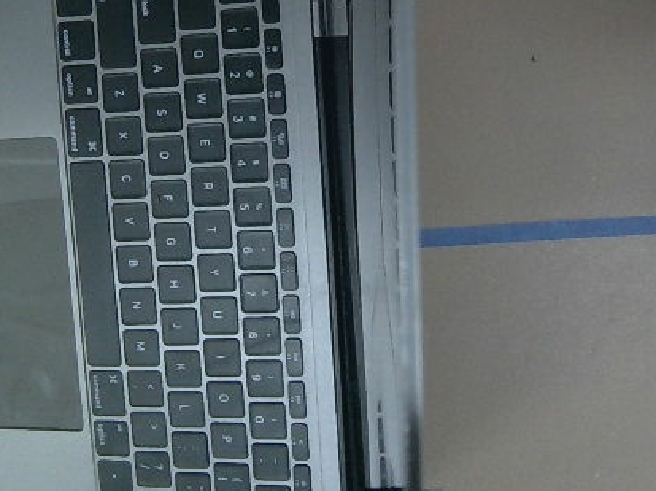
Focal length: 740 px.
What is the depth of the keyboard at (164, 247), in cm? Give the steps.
Physical size ≈ 10.7 cm
Opposite edges: (76, 256), (296, 236)
Apparent size = √((296 - 76)² + (256 - 236)²) = 221 px
Distance = focal length × physical size / apparent size = 740 × 10.7 / 221 = 35.8 cm
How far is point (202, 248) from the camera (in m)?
0.36
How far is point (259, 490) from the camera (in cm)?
37.0
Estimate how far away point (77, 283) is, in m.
0.36
